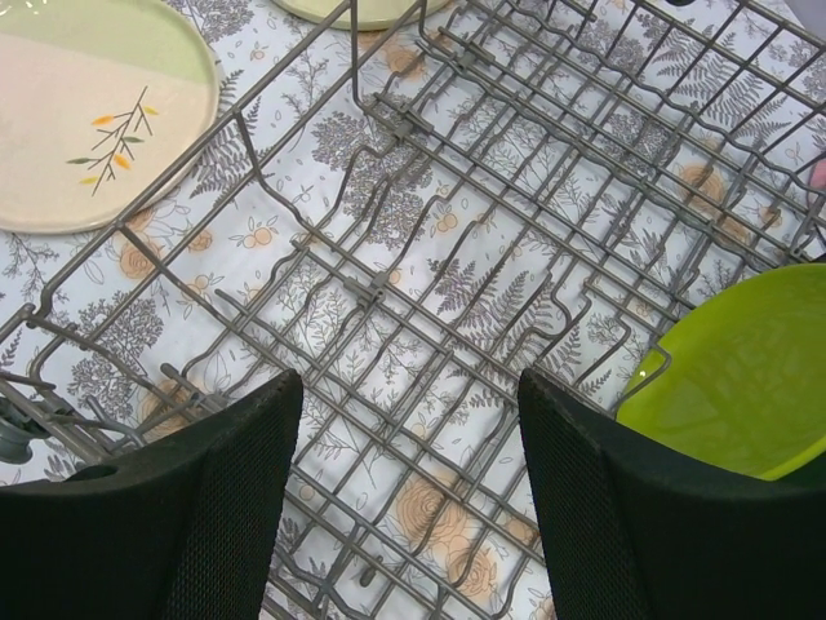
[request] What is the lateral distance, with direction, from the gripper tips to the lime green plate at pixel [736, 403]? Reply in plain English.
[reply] For the lime green plate at pixel [736, 403]: 18.3 cm to the right.
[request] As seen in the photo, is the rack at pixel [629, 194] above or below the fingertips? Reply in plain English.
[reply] The rack at pixel [629, 194] appears above the fingertips in the photo.
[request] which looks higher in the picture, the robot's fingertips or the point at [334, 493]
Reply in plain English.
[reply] In the picture, the robot's fingertips appear higher than the point at [334, 493].
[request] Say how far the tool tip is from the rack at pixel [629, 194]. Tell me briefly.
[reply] Close to 30.3 cm.
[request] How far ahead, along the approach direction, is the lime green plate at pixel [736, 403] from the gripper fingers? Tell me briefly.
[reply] Roughly 6.4 cm ahead of the tips.
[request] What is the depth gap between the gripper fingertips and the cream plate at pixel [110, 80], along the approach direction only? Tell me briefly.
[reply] Roughly 28.6 cm ahead of the tips.
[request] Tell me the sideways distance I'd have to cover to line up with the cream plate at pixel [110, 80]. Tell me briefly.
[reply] Looks like 22.2 cm to the left.
